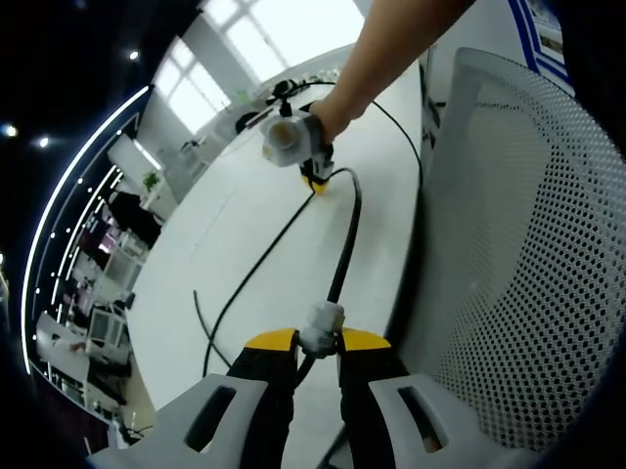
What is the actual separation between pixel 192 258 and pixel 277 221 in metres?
0.330

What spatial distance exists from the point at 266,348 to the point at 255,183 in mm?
584

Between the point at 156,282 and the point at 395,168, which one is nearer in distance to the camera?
the point at 395,168

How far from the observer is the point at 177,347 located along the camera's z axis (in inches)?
14.24

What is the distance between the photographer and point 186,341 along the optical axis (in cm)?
35.9

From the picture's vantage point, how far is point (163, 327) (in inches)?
16.99

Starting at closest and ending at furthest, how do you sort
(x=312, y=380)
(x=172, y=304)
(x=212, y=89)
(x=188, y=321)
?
(x=312, y=380) → (x=188, y=321) → (x=172, y=304) → (x=212, y=89)

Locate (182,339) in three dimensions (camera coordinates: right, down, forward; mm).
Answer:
(-315, 249, 369)

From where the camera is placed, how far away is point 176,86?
2.399 meters

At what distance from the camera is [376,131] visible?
1.540ft

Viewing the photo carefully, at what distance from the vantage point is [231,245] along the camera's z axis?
47.2 centimetres

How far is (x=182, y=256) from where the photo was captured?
1.943 ft

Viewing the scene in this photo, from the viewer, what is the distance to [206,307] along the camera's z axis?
15.32 inches

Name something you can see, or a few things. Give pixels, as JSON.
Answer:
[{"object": "mesh chair", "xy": [518, 245]}, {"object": "white cable gland", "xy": [323, 323]}]

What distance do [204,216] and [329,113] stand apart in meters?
0.603

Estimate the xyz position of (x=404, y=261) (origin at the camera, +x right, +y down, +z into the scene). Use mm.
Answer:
(119, 35, 256)

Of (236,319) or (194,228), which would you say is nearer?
(236,319)

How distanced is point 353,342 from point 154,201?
338.4 cm
